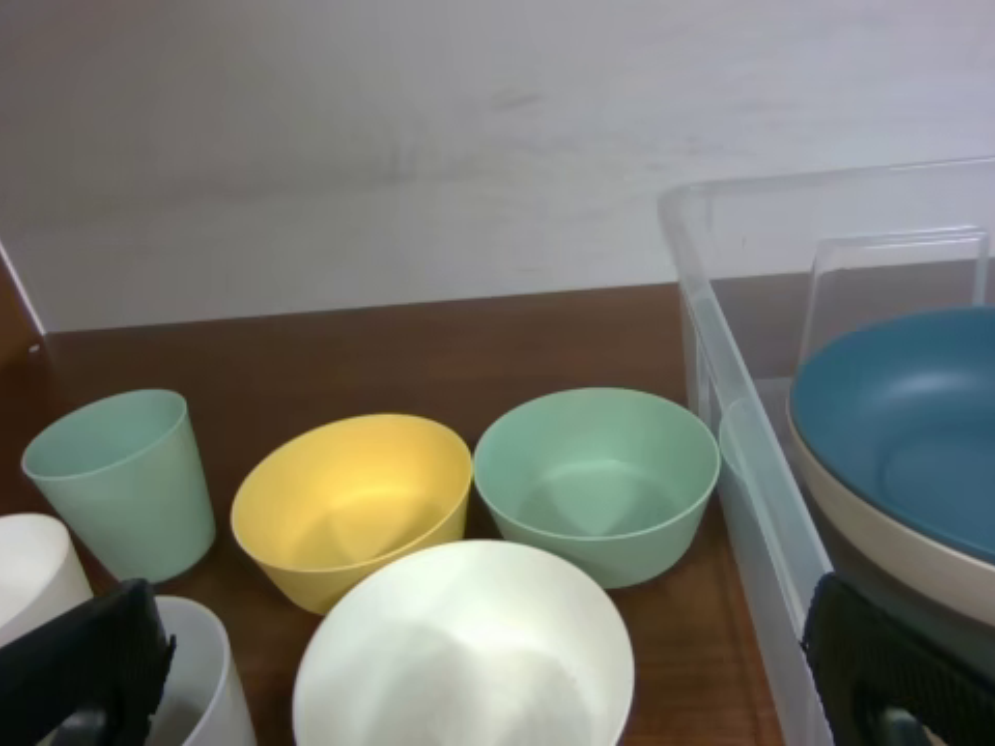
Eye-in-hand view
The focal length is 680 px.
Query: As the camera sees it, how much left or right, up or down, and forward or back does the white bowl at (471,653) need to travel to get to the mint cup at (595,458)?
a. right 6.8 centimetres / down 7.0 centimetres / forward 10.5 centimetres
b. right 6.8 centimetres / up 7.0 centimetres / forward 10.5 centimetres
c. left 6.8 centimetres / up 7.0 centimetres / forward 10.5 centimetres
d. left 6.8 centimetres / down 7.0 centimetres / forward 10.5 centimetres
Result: b. right 6.8 centimetres / up 7.0 centimetres / forward 10.5 centimetres
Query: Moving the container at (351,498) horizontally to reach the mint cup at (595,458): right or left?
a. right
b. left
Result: a. right
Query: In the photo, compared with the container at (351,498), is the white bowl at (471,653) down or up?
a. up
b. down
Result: b. down
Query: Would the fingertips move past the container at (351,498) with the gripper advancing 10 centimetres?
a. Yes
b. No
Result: b. No
